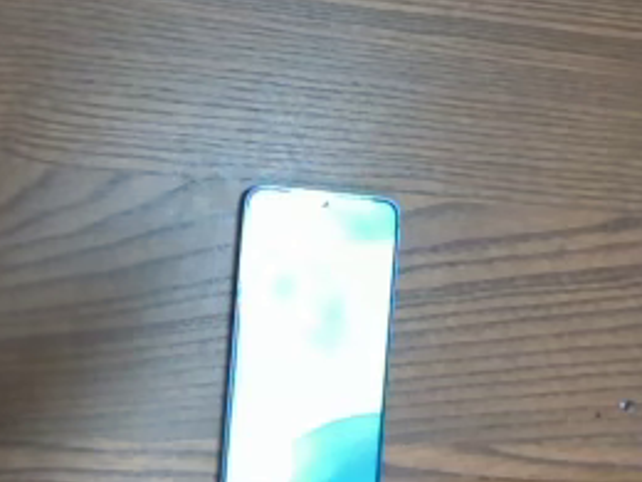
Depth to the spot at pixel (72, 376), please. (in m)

0.352 m.

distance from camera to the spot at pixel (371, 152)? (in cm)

39.4 cm.

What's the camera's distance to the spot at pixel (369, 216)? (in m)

0.382 m.

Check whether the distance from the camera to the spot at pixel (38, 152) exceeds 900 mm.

No.

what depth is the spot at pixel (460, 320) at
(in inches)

16.0 in.

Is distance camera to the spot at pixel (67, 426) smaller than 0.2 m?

No.

